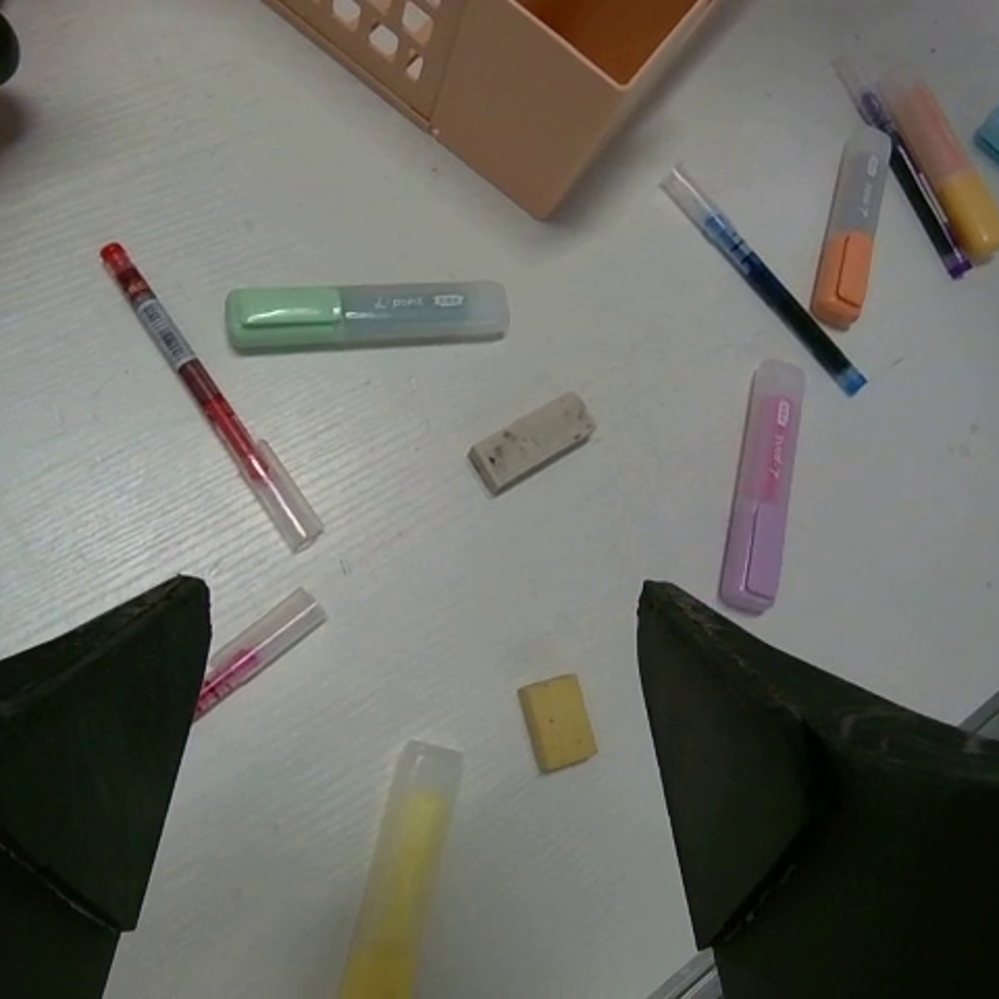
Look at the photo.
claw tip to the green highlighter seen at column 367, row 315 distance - 21.2 centimeters
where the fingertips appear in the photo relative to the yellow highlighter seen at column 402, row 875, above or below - Above
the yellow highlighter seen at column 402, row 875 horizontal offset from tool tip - Left 1.1 centimeters
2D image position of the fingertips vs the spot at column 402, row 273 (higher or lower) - Lower
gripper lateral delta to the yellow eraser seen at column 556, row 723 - Right 4.7 centimeters
